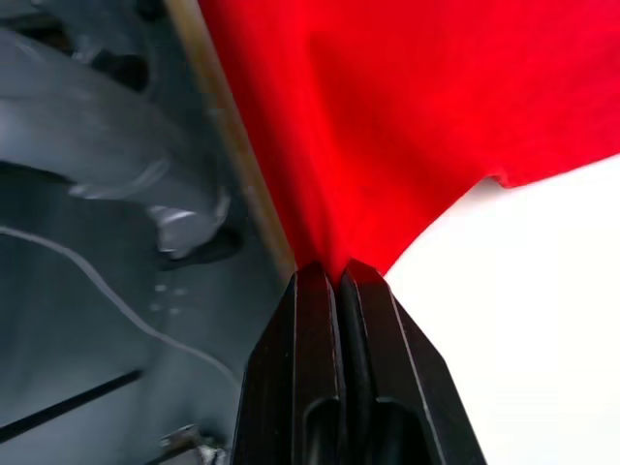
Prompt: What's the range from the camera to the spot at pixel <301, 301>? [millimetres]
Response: 71 millimetres.

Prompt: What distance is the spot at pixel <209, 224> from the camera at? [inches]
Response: 18.7 inches.

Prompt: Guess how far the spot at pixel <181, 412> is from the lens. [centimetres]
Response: 85.5 centimetres.

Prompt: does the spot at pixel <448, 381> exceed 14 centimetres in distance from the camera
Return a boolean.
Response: False

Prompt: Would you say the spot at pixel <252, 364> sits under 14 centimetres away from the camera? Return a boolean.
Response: True

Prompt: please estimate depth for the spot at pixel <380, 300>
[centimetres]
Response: 7.2 centimetres.

